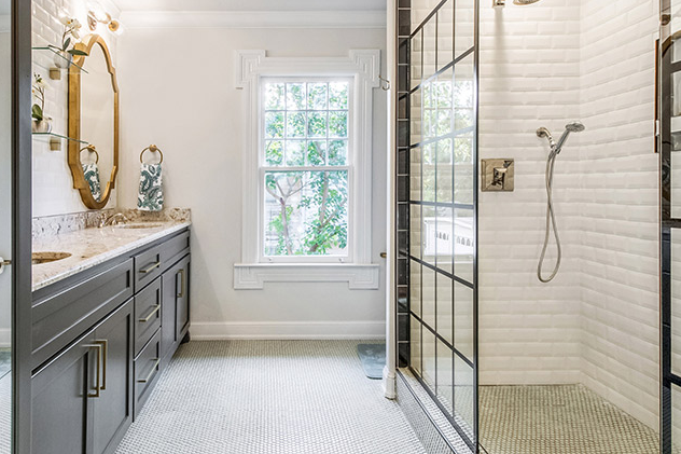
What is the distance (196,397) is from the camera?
260 centimetres

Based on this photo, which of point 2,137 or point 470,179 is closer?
point 2,137

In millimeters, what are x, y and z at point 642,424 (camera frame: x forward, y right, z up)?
(2252, 1352, -887)

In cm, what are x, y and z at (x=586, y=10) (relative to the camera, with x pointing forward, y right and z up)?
(255, 128, 114)

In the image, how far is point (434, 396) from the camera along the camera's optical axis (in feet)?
7.42

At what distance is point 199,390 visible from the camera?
106 inches

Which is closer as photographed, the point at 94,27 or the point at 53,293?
the point at 53,293

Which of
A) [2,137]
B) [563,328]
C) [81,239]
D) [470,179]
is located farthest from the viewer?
[563,328]

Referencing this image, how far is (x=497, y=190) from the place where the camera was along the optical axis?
2620mm

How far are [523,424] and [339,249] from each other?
1.92m

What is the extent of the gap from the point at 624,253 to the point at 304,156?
87.2 inches

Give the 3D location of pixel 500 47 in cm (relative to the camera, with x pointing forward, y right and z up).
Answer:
(256, 84, 95)

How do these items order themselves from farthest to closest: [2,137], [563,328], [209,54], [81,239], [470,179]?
[209,54] → [563,328] → [81,239] → [470,179] → [2,137]

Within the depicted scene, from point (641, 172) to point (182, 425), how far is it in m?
2.47

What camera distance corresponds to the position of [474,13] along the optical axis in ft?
5.74

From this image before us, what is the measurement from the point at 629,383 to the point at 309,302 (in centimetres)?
211

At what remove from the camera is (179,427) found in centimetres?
226

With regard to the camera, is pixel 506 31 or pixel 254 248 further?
pixel 254 248

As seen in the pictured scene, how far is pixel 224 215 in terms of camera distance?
142 inches

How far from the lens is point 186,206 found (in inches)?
141

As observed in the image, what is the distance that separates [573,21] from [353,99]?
5.15ft

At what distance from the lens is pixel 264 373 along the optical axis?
2983 millimetres

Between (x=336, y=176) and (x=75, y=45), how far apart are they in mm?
1989
